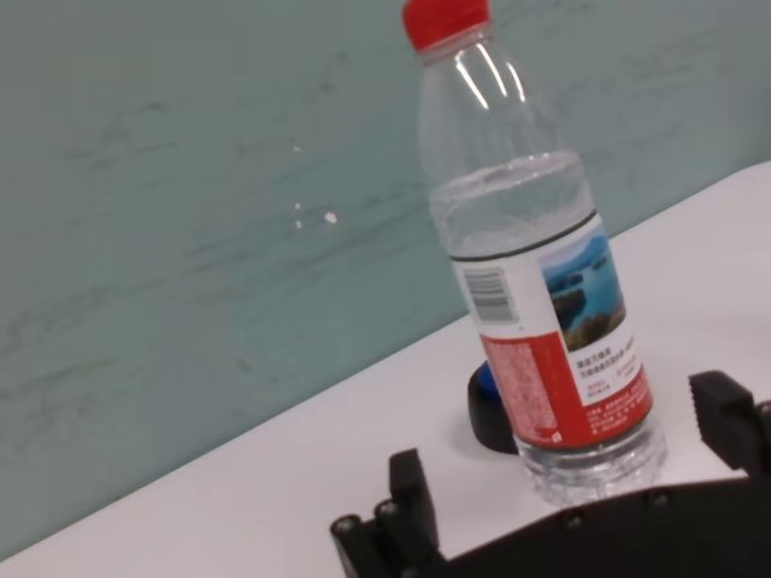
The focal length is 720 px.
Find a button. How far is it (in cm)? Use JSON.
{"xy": [484, 403], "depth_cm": 39.7}
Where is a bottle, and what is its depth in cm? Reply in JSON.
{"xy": [539, 253], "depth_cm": 27.8}
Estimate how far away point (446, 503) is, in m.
0.368
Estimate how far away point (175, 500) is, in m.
0.485
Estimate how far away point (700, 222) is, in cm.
64.4
